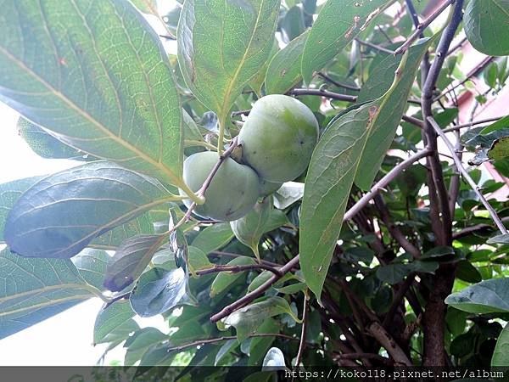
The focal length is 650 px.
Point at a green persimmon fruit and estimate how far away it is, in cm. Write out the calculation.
Pixel: (278, 137)
Endpoints: (271, 181), (286, 96)
Apparent size = sqrt((286 - 271)^2 + (181 - 96)^2) = 86 px
True size ≈ 5.8 cm
Depth = focal length * true size / apparent size = 650 * 5.8 / 86 = 43.8 cm
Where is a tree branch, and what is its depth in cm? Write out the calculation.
Pixel: (295, 260)
Endpoints: (212, 321), (426, 149)
Apparent size = sqrt((426 - 212)^2 + (321 - 149)^2) = 275 px
True size ≈ 22.4 cm
Depth = focal length * true size / apparent size = 650 * 22.4 / 275 = 52.9 cm
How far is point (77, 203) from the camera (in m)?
0.386
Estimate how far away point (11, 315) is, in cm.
44.7
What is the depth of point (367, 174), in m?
0.474
